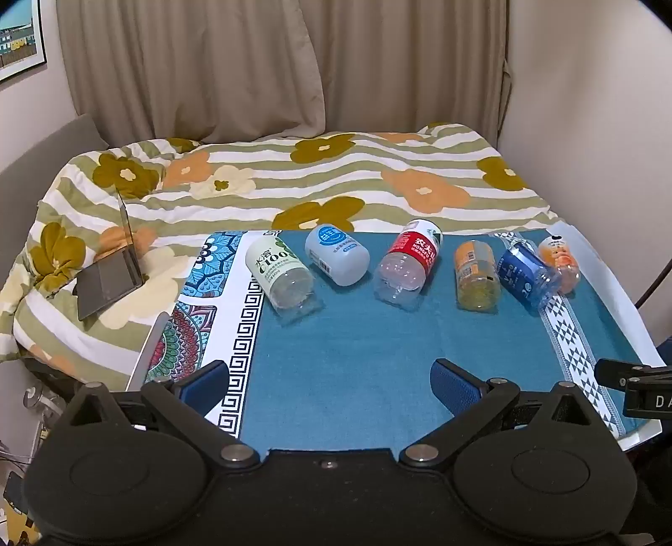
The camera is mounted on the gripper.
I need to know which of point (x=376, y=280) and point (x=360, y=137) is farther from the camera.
Point (x=360, y=137).
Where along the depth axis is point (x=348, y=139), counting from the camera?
44.6in.
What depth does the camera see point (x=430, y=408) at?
11.6in.
